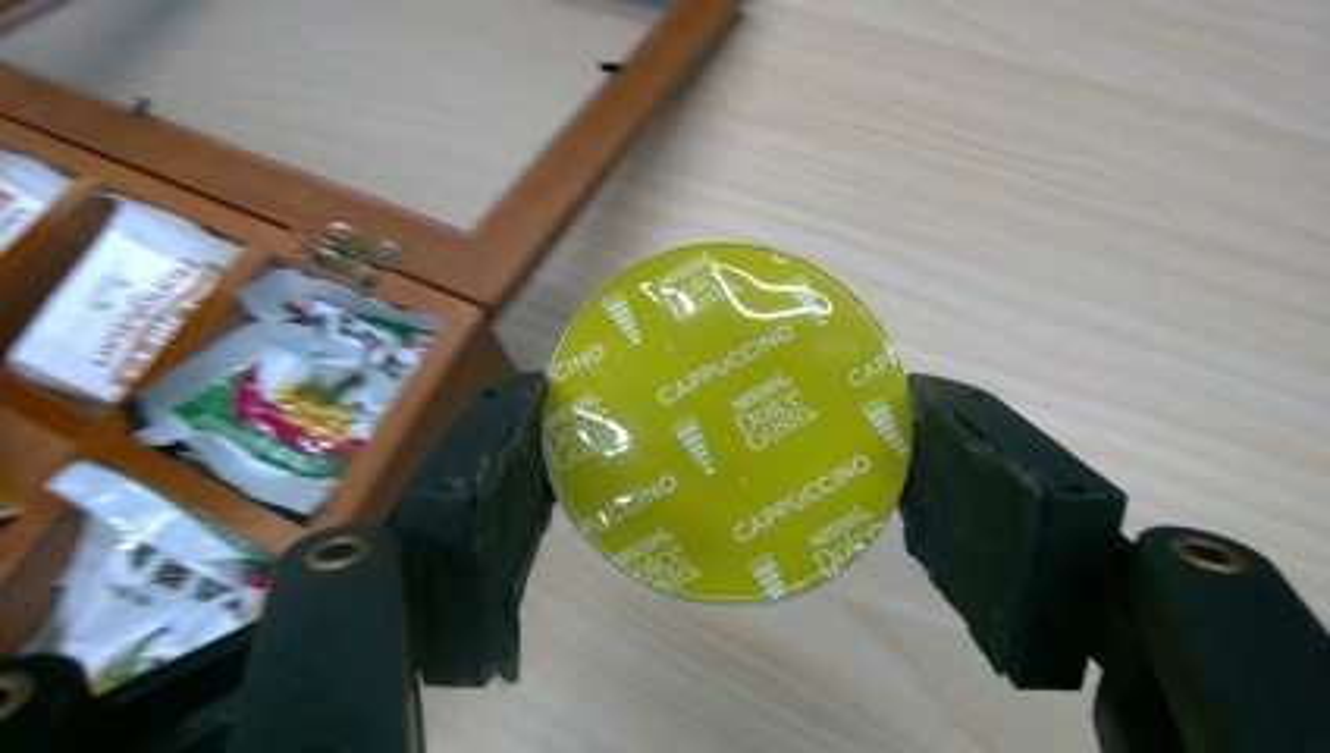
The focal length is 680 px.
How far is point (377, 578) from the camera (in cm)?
6.0
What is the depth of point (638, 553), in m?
0.082
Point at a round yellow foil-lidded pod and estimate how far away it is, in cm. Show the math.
Pixel: (726, 400)
Endpoints: (544, 423), (911, 423)
Size in pixels = 911 - 544 = 367 px
Physical size: about 4.6 cm
Distance = focal length * physical size / size in pixels = 680 * 4.6 / 367 = 8.5 cm
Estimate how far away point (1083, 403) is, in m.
0.203
